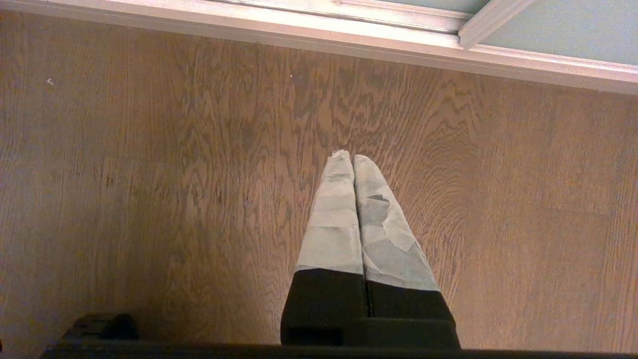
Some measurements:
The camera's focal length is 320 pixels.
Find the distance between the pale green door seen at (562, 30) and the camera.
40.0 centimeters
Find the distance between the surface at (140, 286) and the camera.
56.4 centimeters
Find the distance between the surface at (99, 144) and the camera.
54.6 centimeters
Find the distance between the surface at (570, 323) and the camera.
59.0 centimeters
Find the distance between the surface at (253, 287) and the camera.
56.9 centimeters
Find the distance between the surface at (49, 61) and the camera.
53.5 centimeters
